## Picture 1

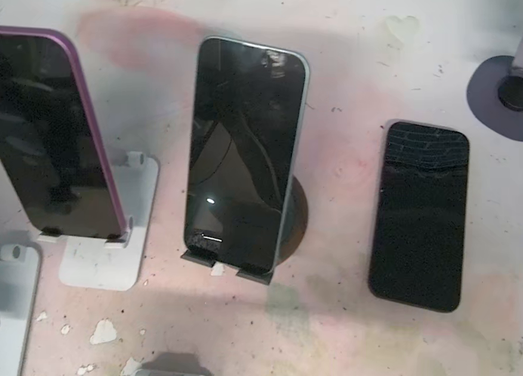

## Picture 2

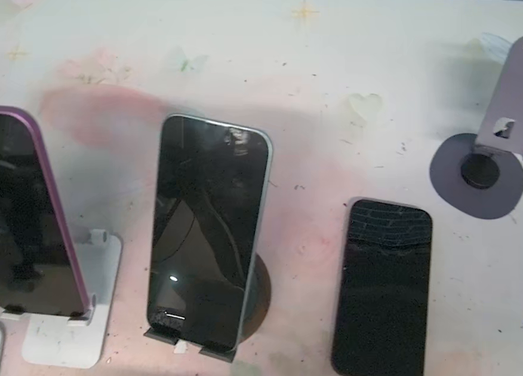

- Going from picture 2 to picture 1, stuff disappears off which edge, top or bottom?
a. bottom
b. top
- b
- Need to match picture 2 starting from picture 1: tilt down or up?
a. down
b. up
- b
